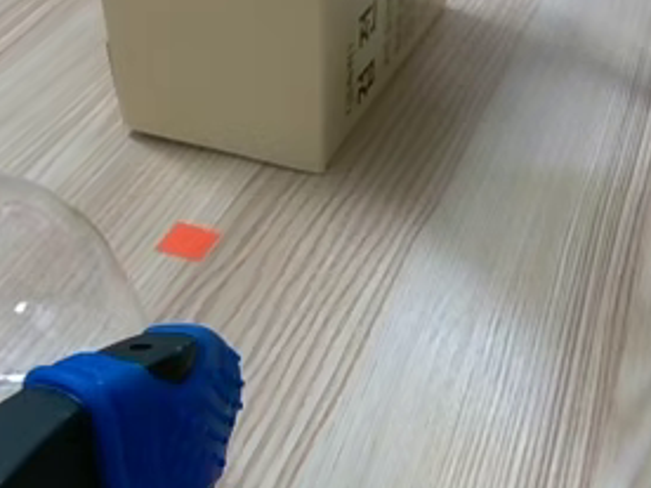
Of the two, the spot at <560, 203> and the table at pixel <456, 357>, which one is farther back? the spot at <560, 203>
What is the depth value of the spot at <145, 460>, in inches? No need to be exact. ~4 in
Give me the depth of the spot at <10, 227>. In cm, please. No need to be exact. ~23 cm
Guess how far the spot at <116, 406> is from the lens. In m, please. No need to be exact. ~0.10 m
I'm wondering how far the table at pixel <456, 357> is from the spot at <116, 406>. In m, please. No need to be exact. ~0.23 m
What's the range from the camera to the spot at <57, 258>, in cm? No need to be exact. ~24 cm
